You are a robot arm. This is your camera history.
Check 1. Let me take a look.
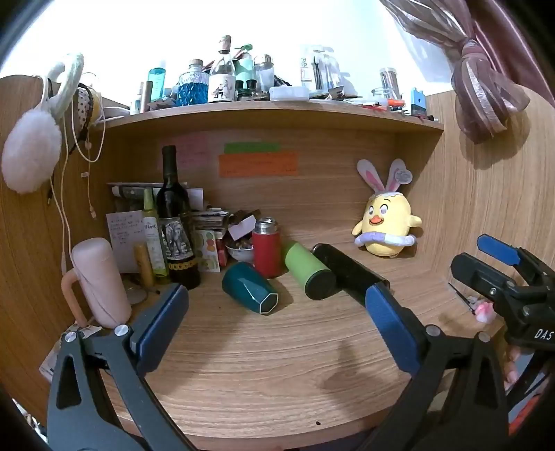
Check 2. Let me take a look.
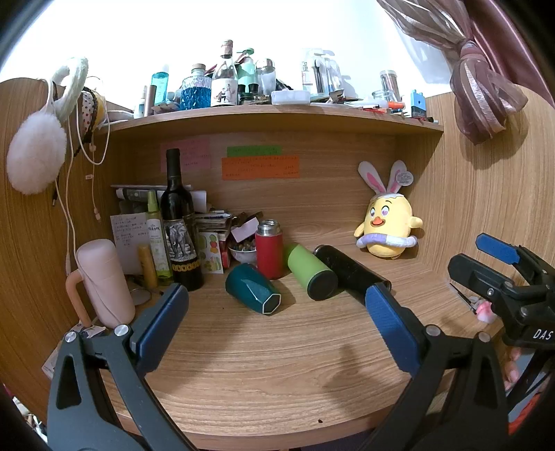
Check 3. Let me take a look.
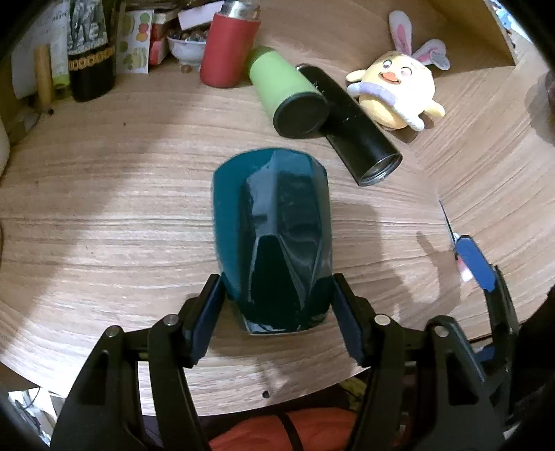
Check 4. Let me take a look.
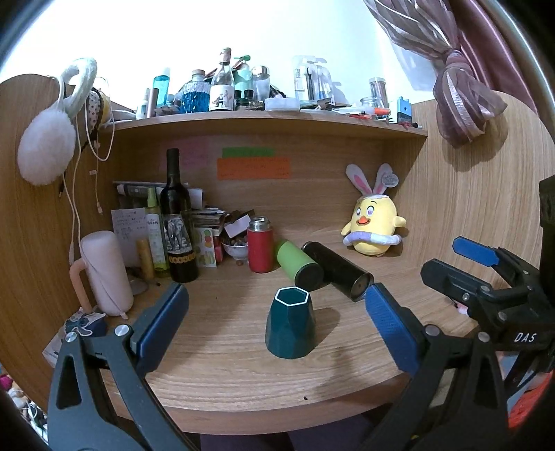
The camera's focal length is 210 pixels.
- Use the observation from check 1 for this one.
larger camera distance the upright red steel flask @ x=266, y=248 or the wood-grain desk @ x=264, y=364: the upright red steel flask
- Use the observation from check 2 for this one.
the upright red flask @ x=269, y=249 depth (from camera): 45 centimetres
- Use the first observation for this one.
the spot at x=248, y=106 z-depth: 31 centimetres
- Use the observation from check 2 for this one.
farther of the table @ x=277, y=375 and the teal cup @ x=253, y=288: the teal cup
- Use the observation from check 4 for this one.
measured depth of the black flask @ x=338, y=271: 41 centimetres
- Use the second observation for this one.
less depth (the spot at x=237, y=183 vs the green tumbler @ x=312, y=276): the green tumbler @ x=312, y=276
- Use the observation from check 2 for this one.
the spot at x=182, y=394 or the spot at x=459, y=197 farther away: the spot at x=459, y=197
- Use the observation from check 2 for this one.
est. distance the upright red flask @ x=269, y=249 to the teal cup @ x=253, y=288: 12 centimetres
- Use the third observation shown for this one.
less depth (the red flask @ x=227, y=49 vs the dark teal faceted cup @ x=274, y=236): the dark teal faceted cup
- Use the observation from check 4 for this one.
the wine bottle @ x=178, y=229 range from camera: 41 centimetres
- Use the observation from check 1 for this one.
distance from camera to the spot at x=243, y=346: 28 centimetres
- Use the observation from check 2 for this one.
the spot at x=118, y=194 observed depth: 38 centimetres
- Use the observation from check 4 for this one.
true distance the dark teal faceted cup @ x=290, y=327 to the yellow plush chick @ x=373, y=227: 40 centimetres
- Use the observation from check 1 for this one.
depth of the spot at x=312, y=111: 33 centimetres
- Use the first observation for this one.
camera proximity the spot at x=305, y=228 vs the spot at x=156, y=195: the spot at x=156, y=195
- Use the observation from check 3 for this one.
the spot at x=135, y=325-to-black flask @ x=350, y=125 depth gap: 11 centimetres
